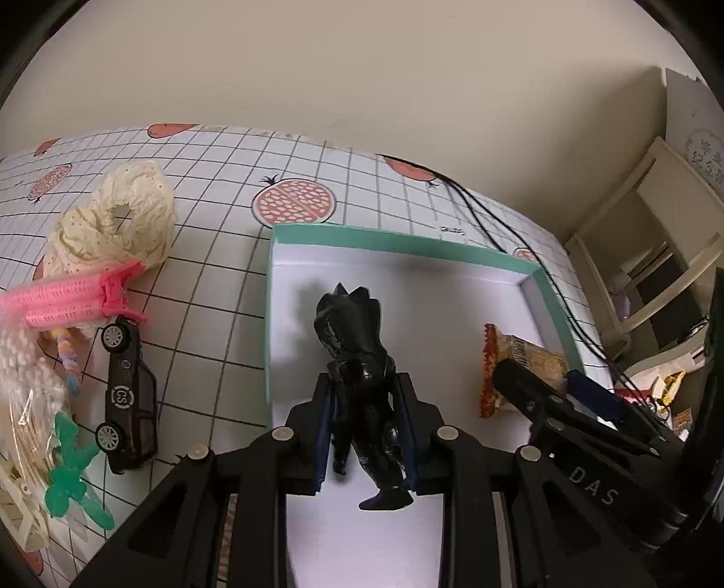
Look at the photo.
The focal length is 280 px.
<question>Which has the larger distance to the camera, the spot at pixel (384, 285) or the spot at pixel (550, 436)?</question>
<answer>the spot at pixel (384, 285)</answer>
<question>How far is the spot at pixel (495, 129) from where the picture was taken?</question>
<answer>276 millimeters</answer>
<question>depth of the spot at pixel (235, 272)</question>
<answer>155 millimeters</answer>
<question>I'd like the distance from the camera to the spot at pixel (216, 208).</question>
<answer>175 millimeters</answer>
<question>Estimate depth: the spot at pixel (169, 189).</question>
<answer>137 millimeters</answer>
